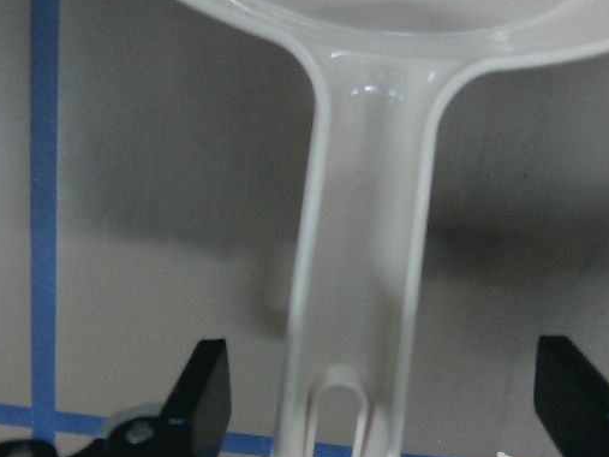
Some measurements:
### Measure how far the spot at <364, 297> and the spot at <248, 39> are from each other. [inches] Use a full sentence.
The segment joining the spot at <364, 297> and the spot at <248, 39> has a length of 4.1 inches.

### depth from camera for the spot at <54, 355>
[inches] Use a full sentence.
The camera is separated from the spot at <54, 355> by 8.8 inches.

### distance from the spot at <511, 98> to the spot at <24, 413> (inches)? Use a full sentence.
The segment joining the spot at <511, 98> and the spot at <24, 413> has a length of 8.9 inches.

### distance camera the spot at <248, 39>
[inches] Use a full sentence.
The estimated depth of the spot at <248, 39> from the camera is 7.9 inches.

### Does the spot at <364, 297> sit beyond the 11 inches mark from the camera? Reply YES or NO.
NO.

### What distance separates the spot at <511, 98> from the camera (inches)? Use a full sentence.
The scene depth at the spot at <511, 98> is 7.9 inches.

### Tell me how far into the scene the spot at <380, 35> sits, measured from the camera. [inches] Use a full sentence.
The depth of the spot at <380, 35> is 7.1 inches.

